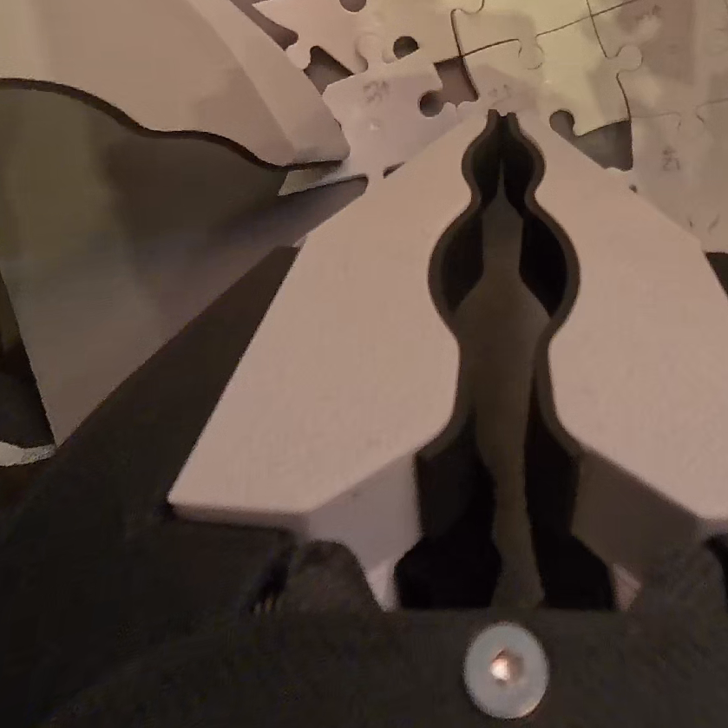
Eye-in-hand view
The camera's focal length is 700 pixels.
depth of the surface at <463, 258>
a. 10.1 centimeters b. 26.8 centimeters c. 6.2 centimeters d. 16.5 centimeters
a
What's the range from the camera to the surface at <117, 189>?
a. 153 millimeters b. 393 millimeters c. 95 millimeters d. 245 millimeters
a
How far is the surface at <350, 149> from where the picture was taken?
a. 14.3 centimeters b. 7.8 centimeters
a
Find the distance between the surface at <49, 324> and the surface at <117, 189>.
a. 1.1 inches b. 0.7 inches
a
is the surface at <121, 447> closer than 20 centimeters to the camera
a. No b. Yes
b
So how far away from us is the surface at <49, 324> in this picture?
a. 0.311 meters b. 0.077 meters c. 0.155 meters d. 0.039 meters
c
